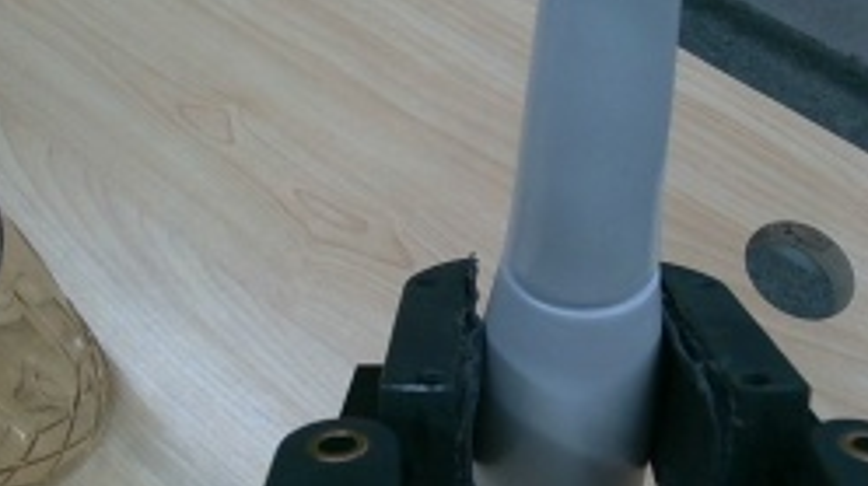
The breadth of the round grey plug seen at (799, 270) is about 5 cm.
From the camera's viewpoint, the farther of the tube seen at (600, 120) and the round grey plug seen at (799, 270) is the round grey plug.
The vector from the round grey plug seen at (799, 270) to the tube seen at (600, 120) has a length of 29 cm.
